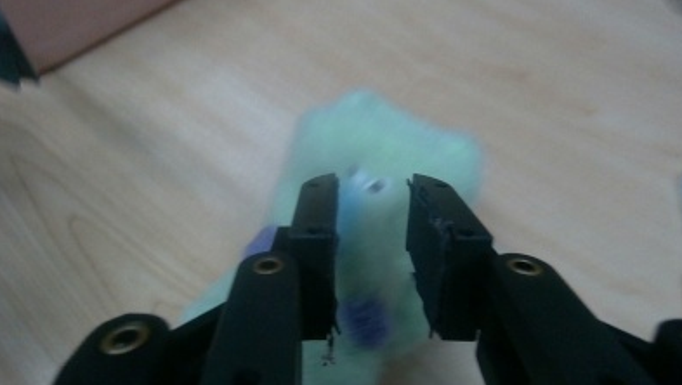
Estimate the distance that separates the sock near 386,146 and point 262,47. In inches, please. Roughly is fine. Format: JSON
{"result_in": 6}
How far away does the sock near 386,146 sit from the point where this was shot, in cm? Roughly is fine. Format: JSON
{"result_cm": 12}
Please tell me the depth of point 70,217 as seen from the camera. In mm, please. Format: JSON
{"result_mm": 164}
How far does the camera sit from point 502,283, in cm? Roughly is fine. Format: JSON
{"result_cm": 6}
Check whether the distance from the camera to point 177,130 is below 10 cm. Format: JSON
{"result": false}
